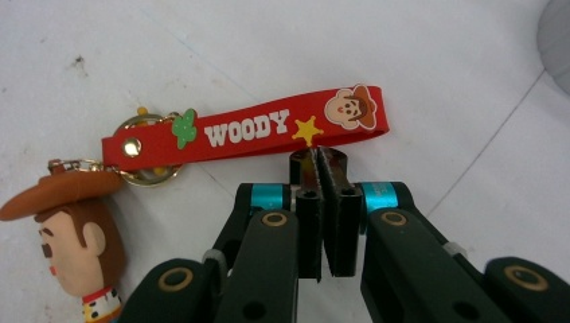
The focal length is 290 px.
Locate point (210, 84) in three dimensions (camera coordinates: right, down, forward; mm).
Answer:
(-32, -33, 127)

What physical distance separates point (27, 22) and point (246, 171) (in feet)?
0.484

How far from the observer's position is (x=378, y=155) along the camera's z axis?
4.29 inches

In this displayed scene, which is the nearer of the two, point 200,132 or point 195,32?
point 200,132

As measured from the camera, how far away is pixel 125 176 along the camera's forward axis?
0.115 m

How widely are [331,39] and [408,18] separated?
3.1cm

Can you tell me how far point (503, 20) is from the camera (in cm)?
11.1

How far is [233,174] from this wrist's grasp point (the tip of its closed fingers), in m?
0.030

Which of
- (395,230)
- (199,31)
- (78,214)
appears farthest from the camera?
(199,31)

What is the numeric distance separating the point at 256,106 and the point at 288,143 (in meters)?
0.021

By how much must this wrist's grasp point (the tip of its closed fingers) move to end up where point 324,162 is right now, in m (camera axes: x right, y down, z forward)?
(0.003, -0.006, -0.023)

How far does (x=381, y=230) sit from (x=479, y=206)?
58 mm

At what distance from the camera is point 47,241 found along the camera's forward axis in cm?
9.8

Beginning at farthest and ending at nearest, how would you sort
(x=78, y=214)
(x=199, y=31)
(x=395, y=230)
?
(x=199, y=31), (x=78, y=214), (x=395, y=230)

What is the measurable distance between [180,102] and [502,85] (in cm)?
12.7

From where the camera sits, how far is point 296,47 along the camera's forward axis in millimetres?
123

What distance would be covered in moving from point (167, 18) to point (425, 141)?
0.127 meters

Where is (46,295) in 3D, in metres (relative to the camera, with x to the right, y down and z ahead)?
(-0.100, 0.056, 0.122)

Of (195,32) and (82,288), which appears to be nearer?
(82,288)

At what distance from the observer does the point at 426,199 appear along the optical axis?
10.3 cm

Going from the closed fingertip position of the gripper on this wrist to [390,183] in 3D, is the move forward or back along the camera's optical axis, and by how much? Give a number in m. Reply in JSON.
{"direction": "back", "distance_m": 0.030}

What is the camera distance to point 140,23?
140 mm

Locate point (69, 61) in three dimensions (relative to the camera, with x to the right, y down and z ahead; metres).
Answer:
(-0.107, -0.049, 0.143)

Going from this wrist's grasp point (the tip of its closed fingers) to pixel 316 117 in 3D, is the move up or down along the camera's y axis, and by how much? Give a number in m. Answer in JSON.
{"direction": "up", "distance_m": 0.021}

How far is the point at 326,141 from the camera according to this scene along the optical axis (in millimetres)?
92

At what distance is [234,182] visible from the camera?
0.117 m

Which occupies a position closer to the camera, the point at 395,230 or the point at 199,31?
the point at 395,230
